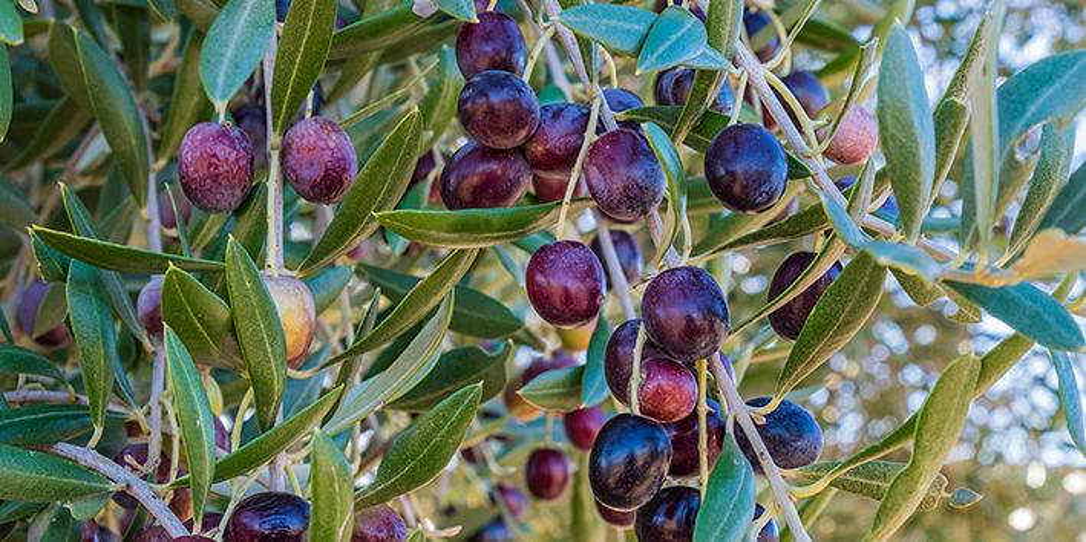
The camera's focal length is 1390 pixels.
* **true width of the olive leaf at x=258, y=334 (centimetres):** 1.0
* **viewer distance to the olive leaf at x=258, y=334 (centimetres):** 31.4
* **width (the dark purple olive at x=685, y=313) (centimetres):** 1.9
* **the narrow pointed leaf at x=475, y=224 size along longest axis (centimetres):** 4.7
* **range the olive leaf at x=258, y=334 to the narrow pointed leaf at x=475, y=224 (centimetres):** 5.6
